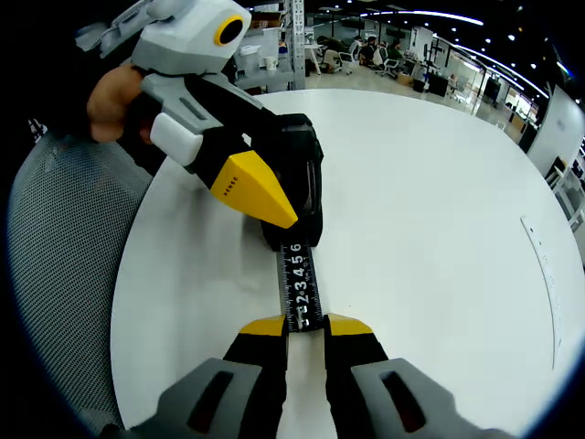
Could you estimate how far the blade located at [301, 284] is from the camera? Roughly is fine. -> 12 cm.
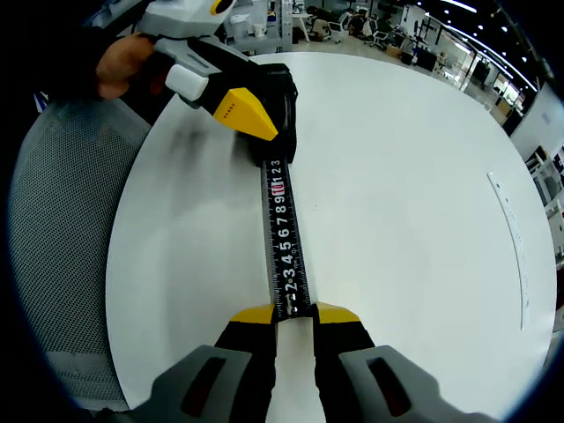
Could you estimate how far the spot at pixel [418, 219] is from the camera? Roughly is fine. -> 15 cm.
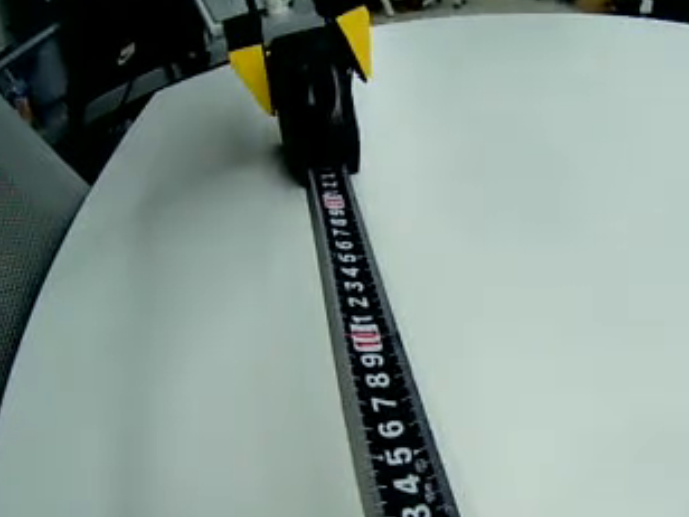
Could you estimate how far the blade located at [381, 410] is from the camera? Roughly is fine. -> 15 cm.
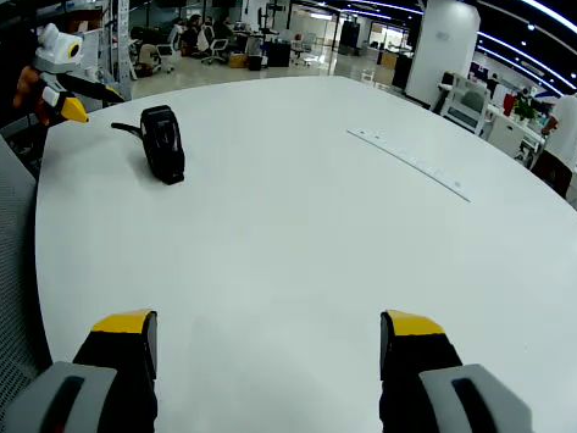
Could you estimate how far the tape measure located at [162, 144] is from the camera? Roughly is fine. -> 29 cm.
